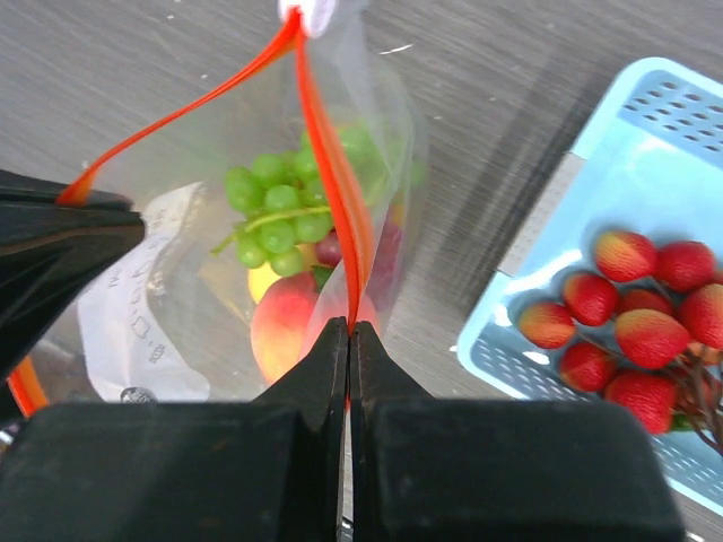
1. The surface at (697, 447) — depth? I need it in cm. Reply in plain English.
The surface at (697, 447) is at a depth of 34.1cm.
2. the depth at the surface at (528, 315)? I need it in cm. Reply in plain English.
The distance between the lens and the surface at (528, 315) is 33.0cm.
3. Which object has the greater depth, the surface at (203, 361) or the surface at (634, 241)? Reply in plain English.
Of the surface at (203, 361) and the surface at (634, 241), the one with the larger depth is the surface at (203, 361).
